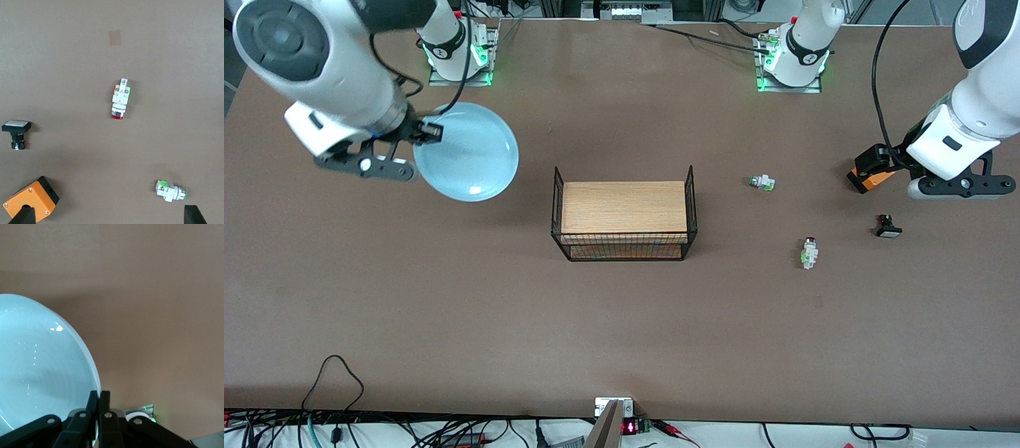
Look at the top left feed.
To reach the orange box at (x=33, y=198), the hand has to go left.
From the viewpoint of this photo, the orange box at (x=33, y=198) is 51.5 cm away.
